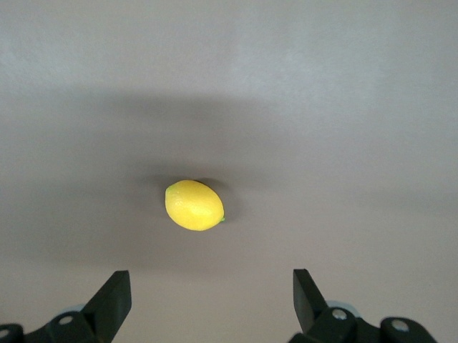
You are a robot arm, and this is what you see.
Seen from the camera, the lemon located at (x=193, y=204) lies at a depth of 13.7 in.
The lateral move that lines the hand up with the lemon located at (x=193, y=204) is 1.3 in left.
